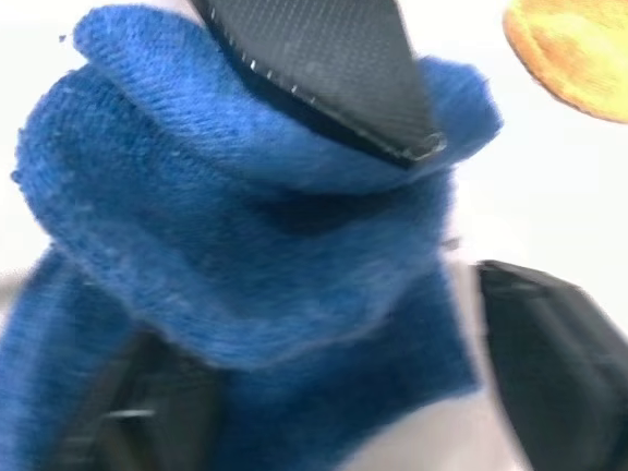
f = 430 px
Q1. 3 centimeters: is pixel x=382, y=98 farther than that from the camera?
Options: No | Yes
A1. Yes

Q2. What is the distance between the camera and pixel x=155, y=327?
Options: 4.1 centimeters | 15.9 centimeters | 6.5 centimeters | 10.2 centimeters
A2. 6.5 centimeters

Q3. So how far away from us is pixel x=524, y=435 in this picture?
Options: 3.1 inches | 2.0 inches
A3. 3.1 inches

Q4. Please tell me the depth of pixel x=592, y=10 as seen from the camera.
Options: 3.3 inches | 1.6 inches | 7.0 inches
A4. 7.0 inches

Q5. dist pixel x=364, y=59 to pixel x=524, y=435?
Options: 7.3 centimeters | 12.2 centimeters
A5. 7.3 centimeters

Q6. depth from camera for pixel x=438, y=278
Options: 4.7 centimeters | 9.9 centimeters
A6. 9.9 centimeters

